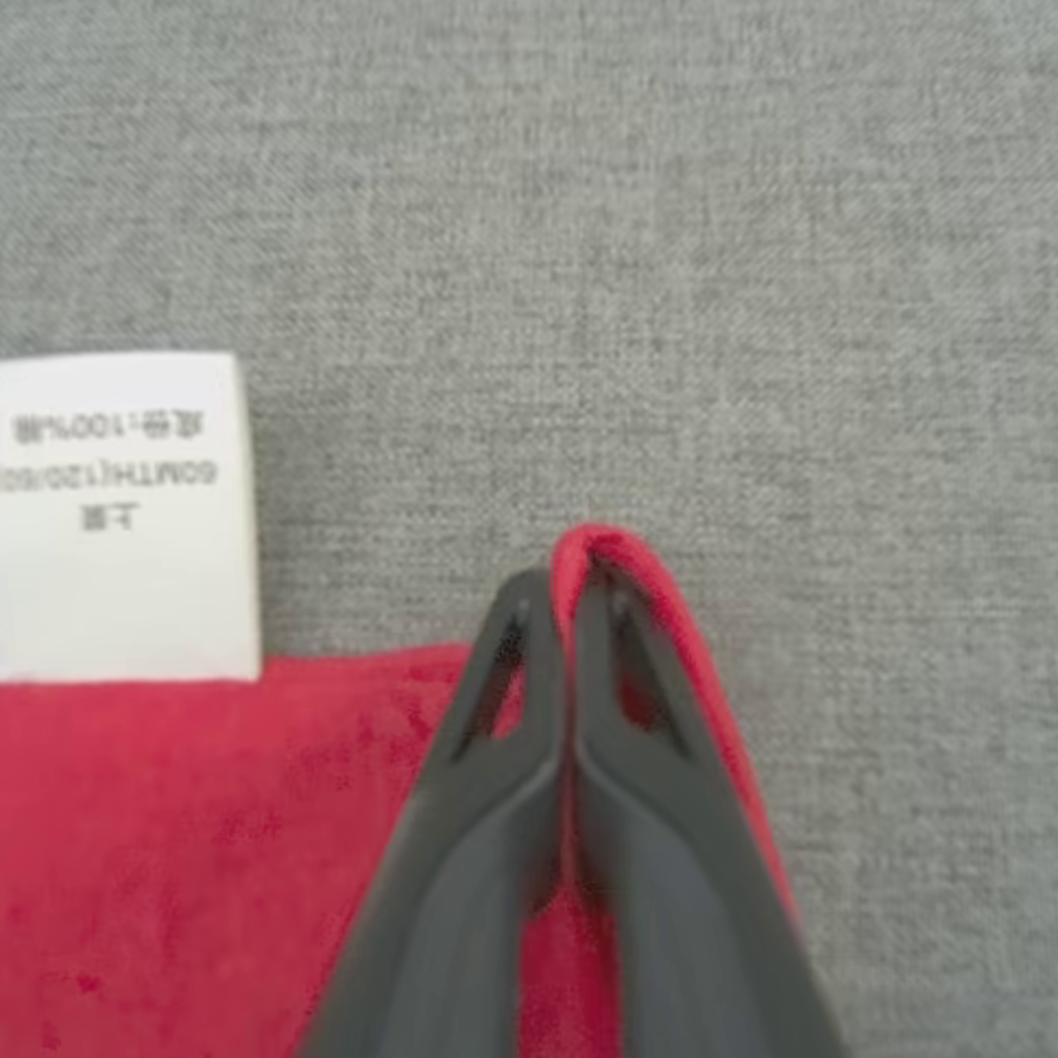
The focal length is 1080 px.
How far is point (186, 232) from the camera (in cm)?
12.7
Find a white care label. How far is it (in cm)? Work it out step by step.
Location: (116, 465)
Edge pixels: (109, 353), (125, 678)
Size in pixels = sqrt((125 - 109)^2 + (678 - 353)^2) = 325 px
True size: about 3.2 cm
Depth = focal length * true size / size in pixels = 1080 * 3.2 / 325 = 10.6 cm
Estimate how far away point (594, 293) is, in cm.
12.2
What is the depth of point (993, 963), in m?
0.099
